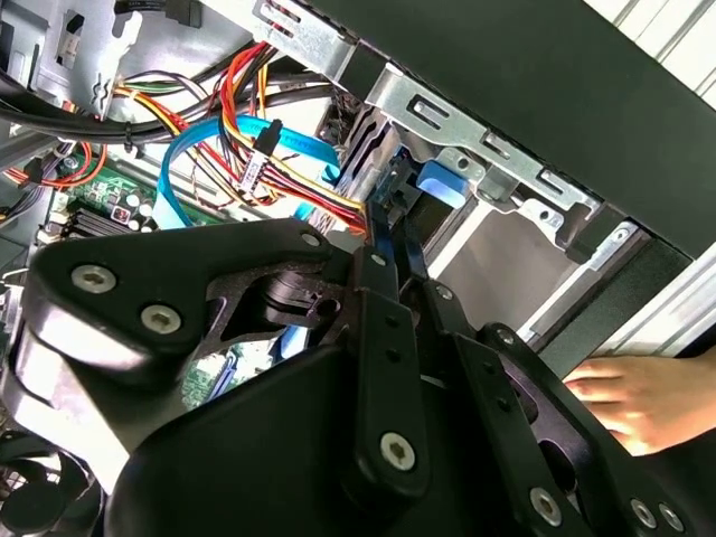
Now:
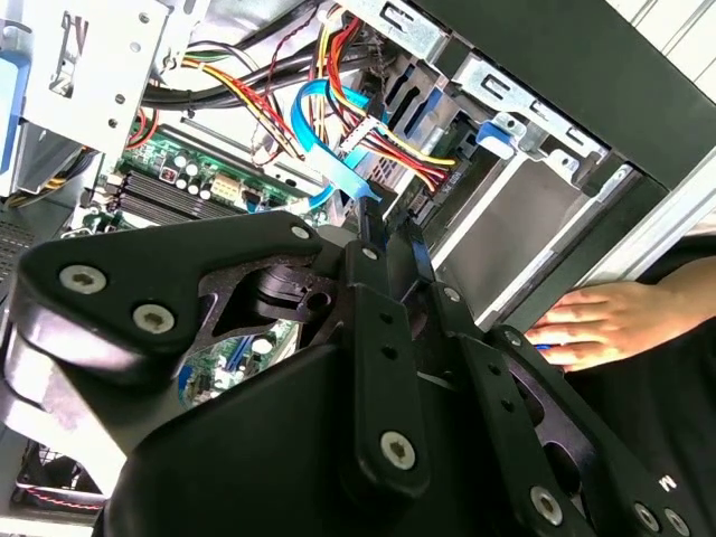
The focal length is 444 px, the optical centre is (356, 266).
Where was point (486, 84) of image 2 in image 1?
[414, 108]
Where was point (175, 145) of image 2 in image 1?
[129, 183]
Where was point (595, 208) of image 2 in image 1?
[587, 279]
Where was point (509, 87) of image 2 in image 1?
[447, 113]
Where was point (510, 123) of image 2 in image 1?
[462, 162]
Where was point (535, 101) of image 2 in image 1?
[487, 132]
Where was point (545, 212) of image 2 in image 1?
[534, 277]
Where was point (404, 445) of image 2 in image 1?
on the gripper
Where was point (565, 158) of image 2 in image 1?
[544, 210]
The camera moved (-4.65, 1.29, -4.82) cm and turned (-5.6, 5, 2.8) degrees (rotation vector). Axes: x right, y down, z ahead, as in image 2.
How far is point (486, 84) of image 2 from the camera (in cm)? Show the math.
In image 1: (414, 108)
Lens distortion: small
With the camera's turn undone = (414, 108) rotated by (5.6, -5, -2.8) degrees = (367, 57)
Parallax in x = 367 - 486 = -119 px
Pixels from centre = 367 - 356 = 11 px
Depth = (focal length × move right - pixels from centre × move ahead) / parallax = (444 × (-4.65) - 11 × (-4.82)) / (-119) = (-2064.6 - (-53.02)) / (-119) = -2011.58 / (-119) = 16.9 cm
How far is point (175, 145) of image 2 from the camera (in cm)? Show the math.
In image 1: (129, 183)
Lens distortion: small
With the camera's turn undone = (129, 183) rotated by (5.6, -5, -2.8) degrees = (66, 145)
Parallax in x = 66 - 175 = -109 px
Pixels from centre = 66 - 356 = -290 px
Depth = (focal length × move right - pixels from centre × move ahead) / parallax = (444 × (-4.65) - (-290) × (-4.82)) / (-109) = (-2064.6 - 1397.8) / (-109) = -3462.4 / (-109) = 31.8 cm
